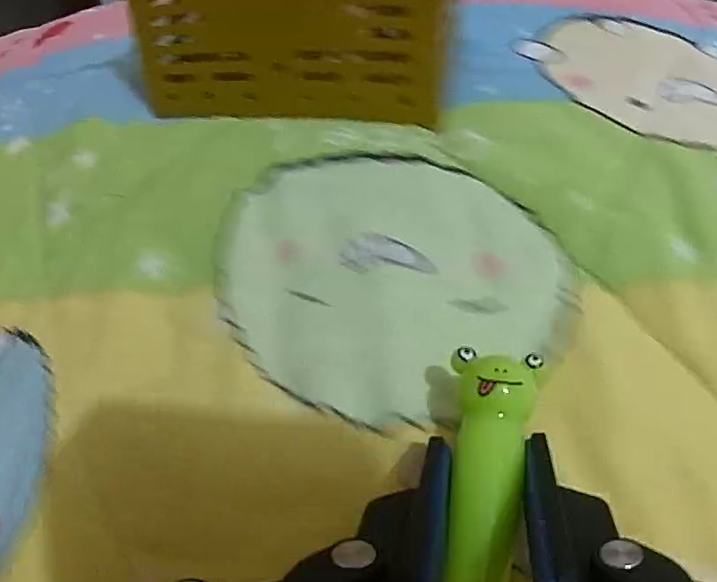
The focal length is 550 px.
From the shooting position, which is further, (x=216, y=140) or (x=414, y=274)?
(x=216, y=140)

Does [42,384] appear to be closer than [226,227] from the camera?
Yes

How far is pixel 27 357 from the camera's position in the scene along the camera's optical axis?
0.167 metres

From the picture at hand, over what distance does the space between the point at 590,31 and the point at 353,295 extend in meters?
0.239

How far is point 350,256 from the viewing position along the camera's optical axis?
0.177 metres

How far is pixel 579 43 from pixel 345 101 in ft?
0.478

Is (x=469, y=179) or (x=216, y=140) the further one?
(x=216, y=140)

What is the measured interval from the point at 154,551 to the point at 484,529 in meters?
0.085

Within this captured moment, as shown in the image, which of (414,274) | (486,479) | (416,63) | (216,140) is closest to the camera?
(486,479)

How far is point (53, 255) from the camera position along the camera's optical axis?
0.199 m

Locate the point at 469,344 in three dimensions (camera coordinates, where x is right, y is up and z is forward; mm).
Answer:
(31, -15, 152)

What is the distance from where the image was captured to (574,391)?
13.8 centimetres

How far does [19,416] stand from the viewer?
0.496 ft

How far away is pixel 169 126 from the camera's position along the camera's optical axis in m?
0.251

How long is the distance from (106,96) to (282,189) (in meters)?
0.165

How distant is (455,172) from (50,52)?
0.353 metres

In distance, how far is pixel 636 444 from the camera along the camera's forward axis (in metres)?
0.124

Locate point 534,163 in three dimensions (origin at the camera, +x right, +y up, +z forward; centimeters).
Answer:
(6.8, 5.1, 20.3)

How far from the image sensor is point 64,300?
0.596ft

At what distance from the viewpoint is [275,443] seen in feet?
0.455

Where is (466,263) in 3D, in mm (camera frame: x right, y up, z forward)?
(34, 9, 172)

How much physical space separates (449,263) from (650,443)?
8.3 centimetres

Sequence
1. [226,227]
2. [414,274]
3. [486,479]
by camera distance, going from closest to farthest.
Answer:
[486,479], [414,274], [226,227]
